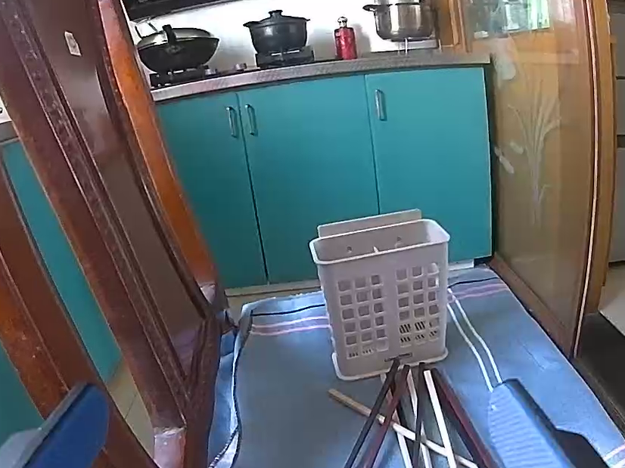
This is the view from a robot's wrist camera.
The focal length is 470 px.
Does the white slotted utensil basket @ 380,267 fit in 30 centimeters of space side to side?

yes

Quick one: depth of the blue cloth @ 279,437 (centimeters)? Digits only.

43.5

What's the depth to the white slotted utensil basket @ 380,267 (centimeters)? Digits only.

46.8

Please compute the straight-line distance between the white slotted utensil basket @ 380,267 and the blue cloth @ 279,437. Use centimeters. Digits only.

20.0

